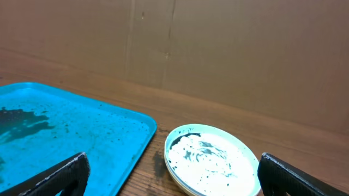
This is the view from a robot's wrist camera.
In which lateral direction, left or right, does the plates at [212, 160] sit relative to the gripper?
right
Teleop check — nudging the hand 100 mm forward, would it still be short of the plates at [212, 160]? Answer yes or no.
yes
